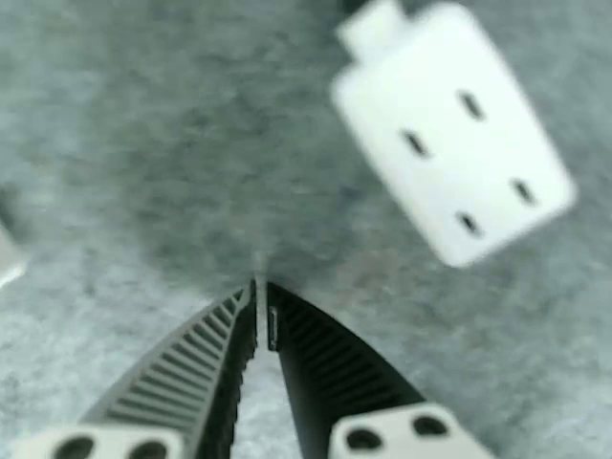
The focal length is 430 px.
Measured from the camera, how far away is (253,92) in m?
0.098

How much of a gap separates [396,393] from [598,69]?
86 mm

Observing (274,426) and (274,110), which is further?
(274,426)

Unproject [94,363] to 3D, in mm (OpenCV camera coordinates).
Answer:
(-61, 39, 127)

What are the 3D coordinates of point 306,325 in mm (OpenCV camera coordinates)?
(1, 23, 105)

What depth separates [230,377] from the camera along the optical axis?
3.69 inches

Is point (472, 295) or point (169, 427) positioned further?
point (472, 295)

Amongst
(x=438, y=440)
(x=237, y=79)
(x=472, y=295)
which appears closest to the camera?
(x=438, y=440)

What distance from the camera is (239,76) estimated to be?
9.7 centimetres

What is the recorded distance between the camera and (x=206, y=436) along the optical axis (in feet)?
0.246

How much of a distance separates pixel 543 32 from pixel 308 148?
58 mm

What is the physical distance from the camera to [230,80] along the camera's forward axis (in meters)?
0.097

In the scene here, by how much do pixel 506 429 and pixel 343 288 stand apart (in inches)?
3.17

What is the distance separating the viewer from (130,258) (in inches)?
4.46

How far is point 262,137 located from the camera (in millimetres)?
102

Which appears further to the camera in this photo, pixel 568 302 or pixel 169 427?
pixel 568 302

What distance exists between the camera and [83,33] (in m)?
0.092

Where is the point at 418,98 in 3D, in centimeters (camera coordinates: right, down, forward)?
(2.2, -2.5, 8.3)

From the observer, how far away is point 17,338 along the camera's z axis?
0.400ft

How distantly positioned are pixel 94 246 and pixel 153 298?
0.021 meters

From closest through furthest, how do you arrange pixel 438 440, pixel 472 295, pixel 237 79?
pixel 438 440, pixel 237 79, pixel 472 295

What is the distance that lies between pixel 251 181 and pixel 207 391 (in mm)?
49

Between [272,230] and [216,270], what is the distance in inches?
0.74
